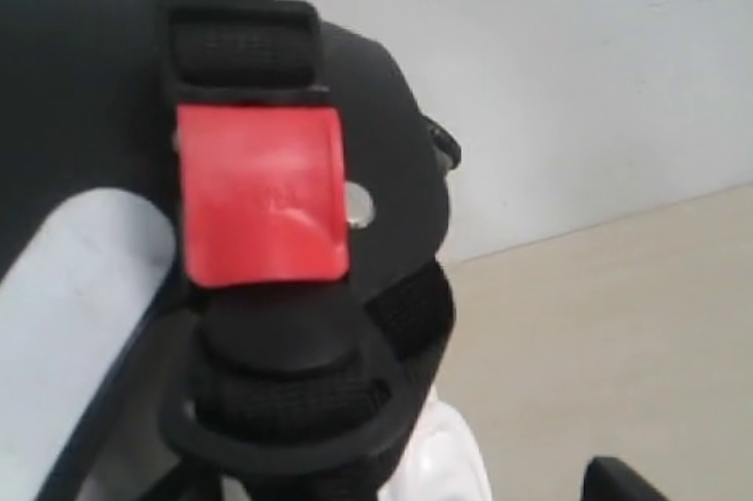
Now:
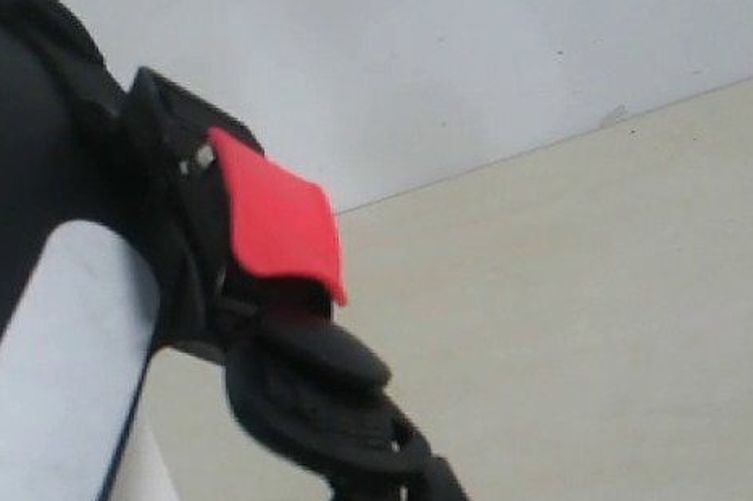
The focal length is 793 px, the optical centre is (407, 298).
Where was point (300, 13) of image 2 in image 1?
[613, 53]
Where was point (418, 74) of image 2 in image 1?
[719, 114]
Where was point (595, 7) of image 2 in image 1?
out of view
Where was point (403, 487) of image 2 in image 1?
on the gripper
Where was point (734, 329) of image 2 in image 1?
out of view
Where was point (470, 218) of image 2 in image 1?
out of view
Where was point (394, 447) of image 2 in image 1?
on the gripper
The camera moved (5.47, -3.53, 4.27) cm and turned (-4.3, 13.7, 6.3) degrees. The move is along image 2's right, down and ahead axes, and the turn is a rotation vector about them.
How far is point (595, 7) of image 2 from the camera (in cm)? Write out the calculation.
In image 1: out of view, so can't triangulate
Depth by eye ~ 48.0 cm
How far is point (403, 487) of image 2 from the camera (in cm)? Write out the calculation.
In image 1: it moves with the camera, so can't triangulate
Depth by eye ~ 10.1 cm
